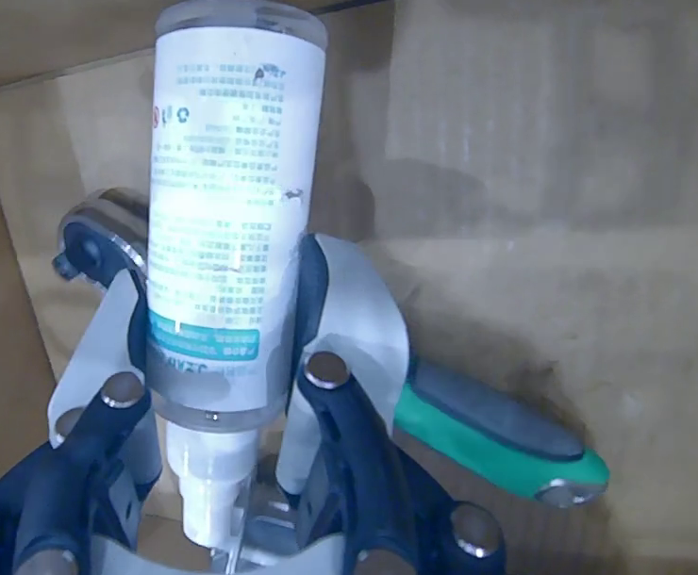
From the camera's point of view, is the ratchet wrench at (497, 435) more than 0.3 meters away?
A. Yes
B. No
B. No
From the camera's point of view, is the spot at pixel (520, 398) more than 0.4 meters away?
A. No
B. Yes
A. No
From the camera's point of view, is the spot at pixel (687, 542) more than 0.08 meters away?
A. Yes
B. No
A. Yes
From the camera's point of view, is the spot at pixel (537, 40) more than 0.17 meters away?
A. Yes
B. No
B. No
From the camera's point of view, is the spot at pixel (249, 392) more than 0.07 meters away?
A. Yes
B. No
A. Yes
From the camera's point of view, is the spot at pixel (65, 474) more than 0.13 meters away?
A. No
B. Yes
A. No
